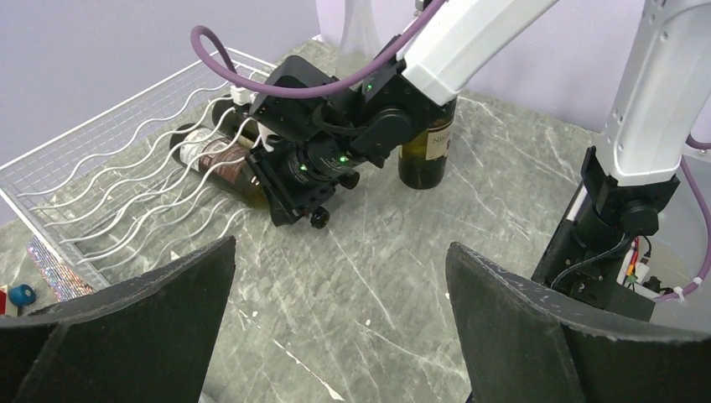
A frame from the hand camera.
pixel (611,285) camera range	0.44 m
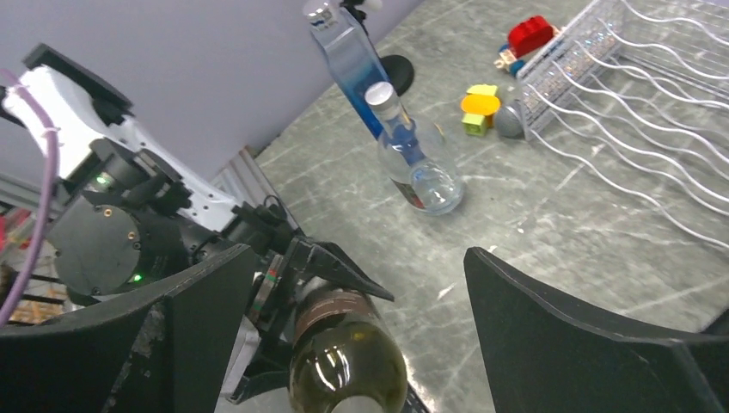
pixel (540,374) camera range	0.08 m
